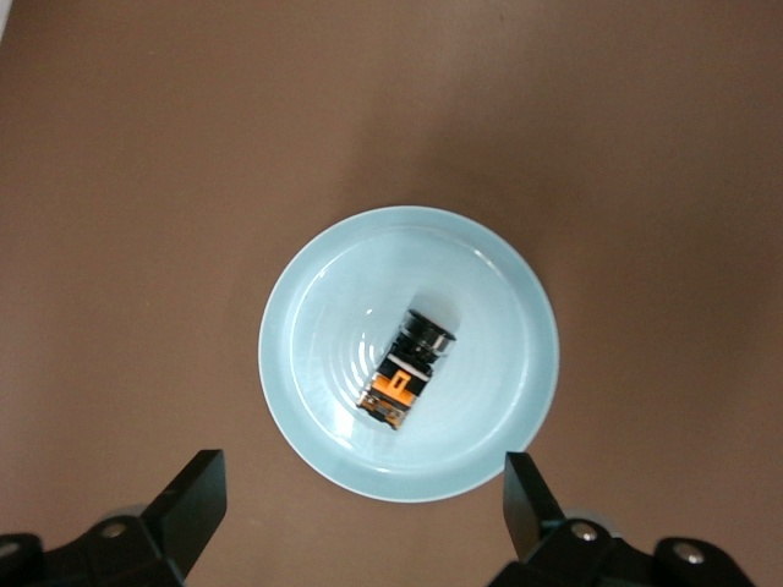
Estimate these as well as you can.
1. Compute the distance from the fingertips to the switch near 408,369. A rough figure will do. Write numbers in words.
eleven centimetres
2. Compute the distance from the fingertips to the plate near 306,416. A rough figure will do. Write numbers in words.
fifteen centimetres
